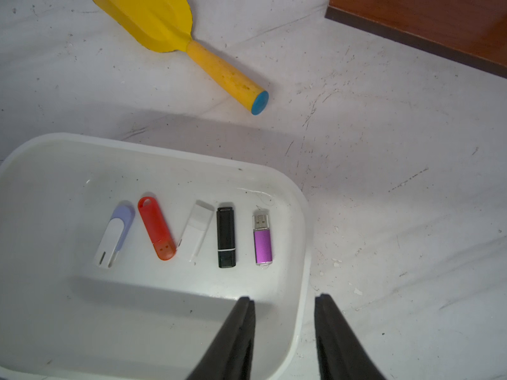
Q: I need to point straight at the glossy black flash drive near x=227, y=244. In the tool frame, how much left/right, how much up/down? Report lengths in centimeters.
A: 6.0 centimeters to the left, 6.0 centimeters down.
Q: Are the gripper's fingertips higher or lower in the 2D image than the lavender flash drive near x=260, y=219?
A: Lower.
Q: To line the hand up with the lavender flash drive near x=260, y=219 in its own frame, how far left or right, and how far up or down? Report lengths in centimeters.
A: 2.6 centimeters to the left, 4.3 centimeters down.
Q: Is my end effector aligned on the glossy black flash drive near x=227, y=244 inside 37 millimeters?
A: No.
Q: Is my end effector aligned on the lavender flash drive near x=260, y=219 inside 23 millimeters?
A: No.
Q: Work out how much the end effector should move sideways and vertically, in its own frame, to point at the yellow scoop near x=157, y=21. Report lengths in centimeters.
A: 14.1 centimeters to the left, 13.5 centimeters up.
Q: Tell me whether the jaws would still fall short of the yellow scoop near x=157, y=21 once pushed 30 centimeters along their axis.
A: No.
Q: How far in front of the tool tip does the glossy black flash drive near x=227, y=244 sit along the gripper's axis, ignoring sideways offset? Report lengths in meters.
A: 0.108 meters.
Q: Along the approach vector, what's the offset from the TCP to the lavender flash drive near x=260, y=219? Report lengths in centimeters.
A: 12.6 centimeters.
